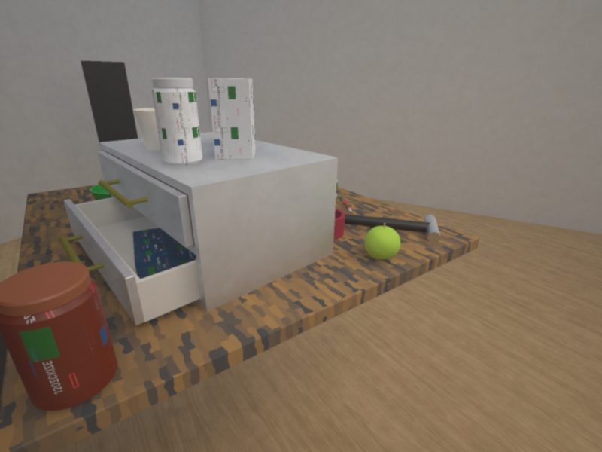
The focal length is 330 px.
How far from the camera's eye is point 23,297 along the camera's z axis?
1.031 feet

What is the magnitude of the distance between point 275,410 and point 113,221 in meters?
1.007

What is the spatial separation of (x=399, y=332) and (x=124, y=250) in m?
1.518

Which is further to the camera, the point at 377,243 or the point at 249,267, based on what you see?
the point at 377,243

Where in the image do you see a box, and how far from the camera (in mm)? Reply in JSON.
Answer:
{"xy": [232, 117], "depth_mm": 568}

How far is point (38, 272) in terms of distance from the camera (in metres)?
0.355

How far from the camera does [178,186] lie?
0.470 metres

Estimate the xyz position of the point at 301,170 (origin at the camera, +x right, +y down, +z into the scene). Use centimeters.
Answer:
(0.1, -9.3, 56.3)

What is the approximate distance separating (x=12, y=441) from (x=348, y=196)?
2.907 feet

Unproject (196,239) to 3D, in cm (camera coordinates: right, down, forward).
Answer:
(-14.9, 2.0, 47.3)

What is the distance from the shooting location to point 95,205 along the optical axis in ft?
2.464

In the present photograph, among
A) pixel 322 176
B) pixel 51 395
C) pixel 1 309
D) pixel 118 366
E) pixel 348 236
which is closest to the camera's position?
pixel 1 309

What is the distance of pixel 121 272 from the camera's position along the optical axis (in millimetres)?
449

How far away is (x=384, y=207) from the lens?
37.65 inches

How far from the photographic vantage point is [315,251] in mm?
654

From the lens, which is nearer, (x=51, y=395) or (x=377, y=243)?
(x=51, y=395)

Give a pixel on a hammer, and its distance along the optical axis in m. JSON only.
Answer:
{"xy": [399, 224], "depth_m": 0.797}

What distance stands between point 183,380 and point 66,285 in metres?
0.179

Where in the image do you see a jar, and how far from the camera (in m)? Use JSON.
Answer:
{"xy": [57, 334], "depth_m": 0.325}

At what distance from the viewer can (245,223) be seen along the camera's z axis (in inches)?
20.34
